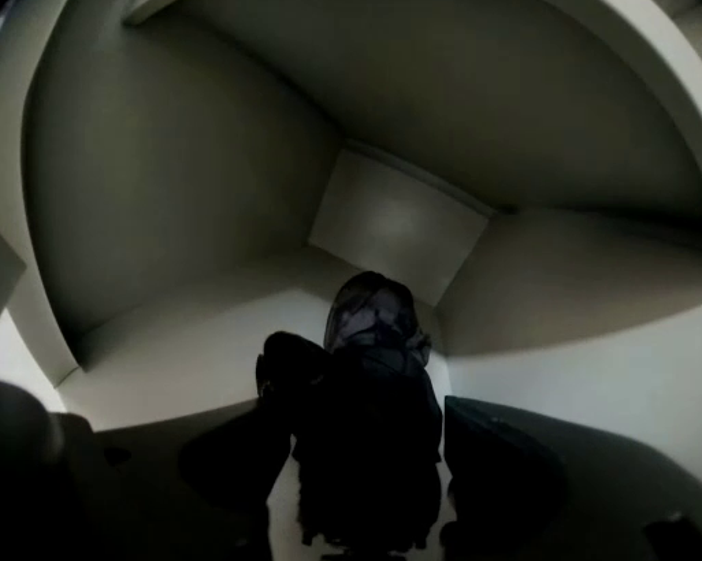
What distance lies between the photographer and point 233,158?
0.516 ft

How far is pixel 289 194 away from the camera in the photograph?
27.0 centimetres

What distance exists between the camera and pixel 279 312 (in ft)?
0.682

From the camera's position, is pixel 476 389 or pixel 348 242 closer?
pixel 476 389

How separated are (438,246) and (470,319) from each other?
0.156m

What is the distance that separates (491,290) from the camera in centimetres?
21.3

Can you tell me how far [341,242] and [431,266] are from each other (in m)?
0.174

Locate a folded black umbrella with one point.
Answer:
[367, 424]

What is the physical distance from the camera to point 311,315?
0.228 m

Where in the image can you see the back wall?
[397,227]

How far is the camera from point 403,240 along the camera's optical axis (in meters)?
0.360

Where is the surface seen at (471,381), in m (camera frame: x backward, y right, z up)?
(-0.166, 0.116, -0.096)

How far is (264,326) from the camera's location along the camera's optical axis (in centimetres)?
18.3

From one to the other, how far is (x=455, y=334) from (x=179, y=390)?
0.290m

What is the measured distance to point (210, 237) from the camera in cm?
17.8

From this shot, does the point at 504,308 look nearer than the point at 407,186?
Yes

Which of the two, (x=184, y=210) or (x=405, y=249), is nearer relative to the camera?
(x=184, y=210)

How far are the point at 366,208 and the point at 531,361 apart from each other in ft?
1.074

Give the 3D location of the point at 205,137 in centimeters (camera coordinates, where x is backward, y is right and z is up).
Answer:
(-12.2, -10.8, 10.8)
